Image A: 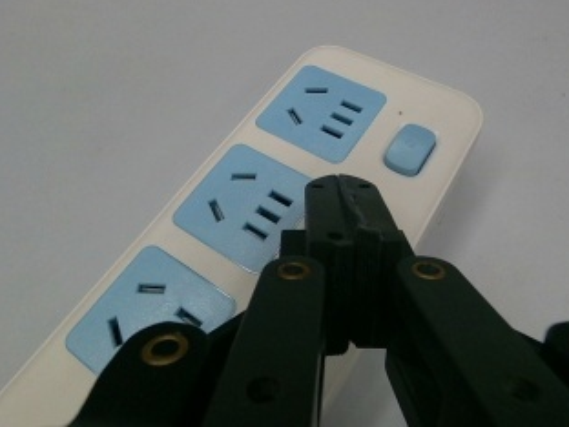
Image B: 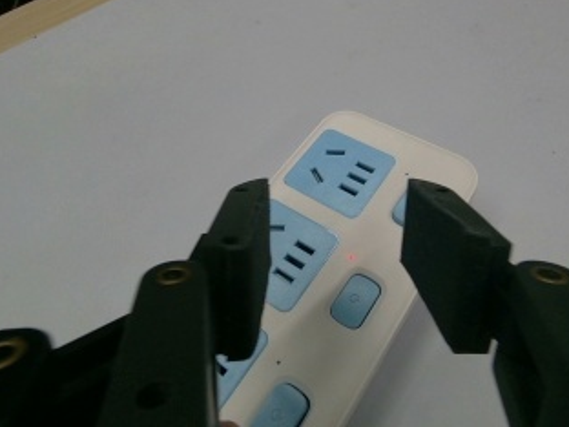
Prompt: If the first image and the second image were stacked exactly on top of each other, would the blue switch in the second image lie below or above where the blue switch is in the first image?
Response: Below

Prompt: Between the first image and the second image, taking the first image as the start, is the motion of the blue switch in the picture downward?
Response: Yes

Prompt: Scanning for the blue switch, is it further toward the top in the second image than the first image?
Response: No

